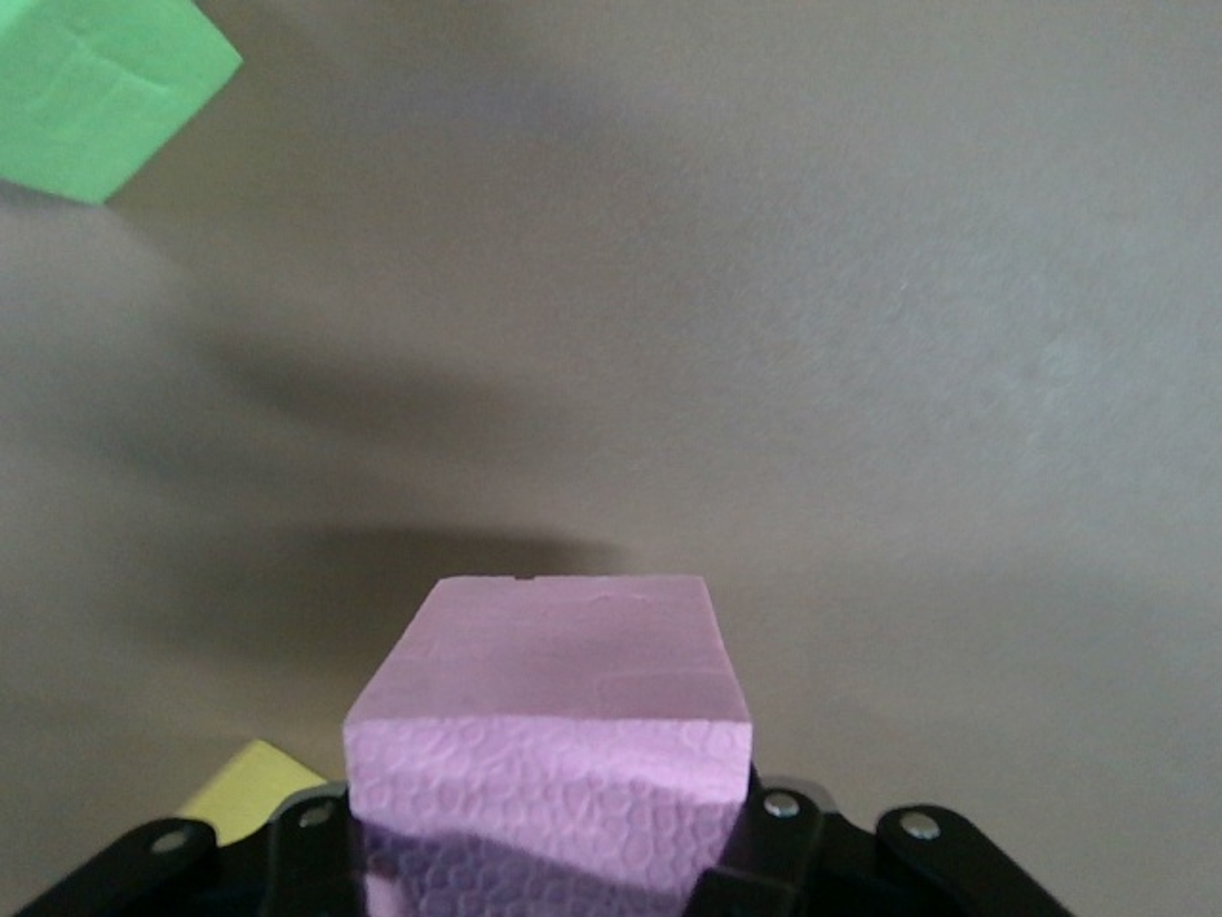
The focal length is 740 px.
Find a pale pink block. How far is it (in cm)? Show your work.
Location: (558, 717)
Edge pixels: (344, 735), (749, 735)
Apparent size = 749 − 344 = 405 px
Actual size ≈ 5.9 cm
Depth = focal length × actual size ÷ apparent size = 740 × 5.9 ÷ 405 = 10.8 cm
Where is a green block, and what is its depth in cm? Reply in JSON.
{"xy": [104, 77], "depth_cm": 17.2}
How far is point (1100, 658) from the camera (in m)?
0.22
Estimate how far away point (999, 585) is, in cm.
21.7
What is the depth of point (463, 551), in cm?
22.1
